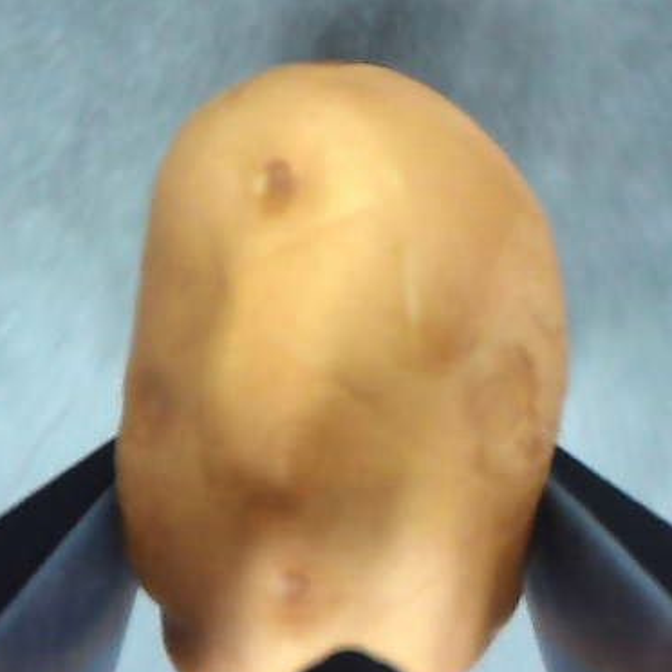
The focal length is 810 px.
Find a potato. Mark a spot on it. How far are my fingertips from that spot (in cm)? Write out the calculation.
Where the fingertips would meet: at (338, 439), depth ≈ 13.4 cm
Potato: at (344, 392), depth ≈ 7.9 cm
Forward = object depth - fingertip depth = 7.9 - 13.4 = -5.5 cm
Right of the fingertips ≈ 0.1 cm
Down from the fingertips ≈ -1.5 cm
Total distance = √(forward² + right² + down²) = √((-5.5)² + 0.1² + (-1.5)²) = 5.7 cm
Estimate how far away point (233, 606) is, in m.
0.083
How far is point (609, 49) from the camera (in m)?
0.148
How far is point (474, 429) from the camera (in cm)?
8.4
